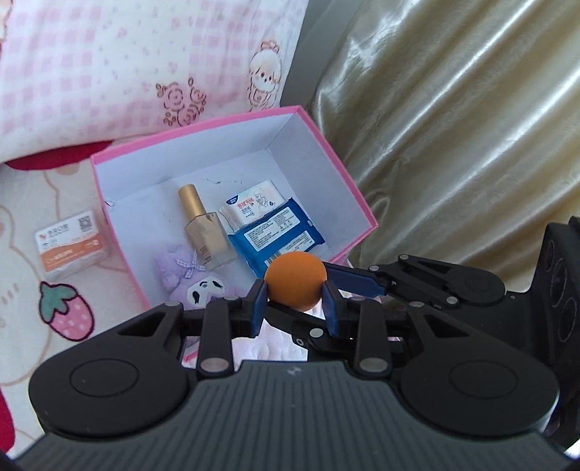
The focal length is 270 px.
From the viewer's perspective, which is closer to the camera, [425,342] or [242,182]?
[425,342]

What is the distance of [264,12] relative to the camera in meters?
0.34

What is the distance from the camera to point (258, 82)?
0.41 metres

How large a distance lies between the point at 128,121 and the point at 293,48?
1.139 ft

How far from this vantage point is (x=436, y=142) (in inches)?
21.89

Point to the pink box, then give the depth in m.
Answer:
[326,175], 0.380 m

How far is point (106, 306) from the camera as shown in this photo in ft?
0.80

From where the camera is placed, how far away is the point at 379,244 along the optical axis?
2.360 feet

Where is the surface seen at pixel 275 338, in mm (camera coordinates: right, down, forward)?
(-22, 149, 331)

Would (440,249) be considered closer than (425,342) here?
No

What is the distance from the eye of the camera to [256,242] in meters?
0.35

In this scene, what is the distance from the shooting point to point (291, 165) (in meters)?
0.42

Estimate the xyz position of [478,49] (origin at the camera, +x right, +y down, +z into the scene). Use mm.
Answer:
(376, -351, 361)

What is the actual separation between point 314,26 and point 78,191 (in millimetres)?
793

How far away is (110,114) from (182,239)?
0.19 meters

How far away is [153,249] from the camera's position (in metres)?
0.30

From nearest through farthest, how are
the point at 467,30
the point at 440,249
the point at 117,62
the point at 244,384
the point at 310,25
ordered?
the point at 244,384 < the point at 117,62 < the point at 467,30 < the point at 440,249 < the point at 310,25

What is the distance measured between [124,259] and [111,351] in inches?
6.15
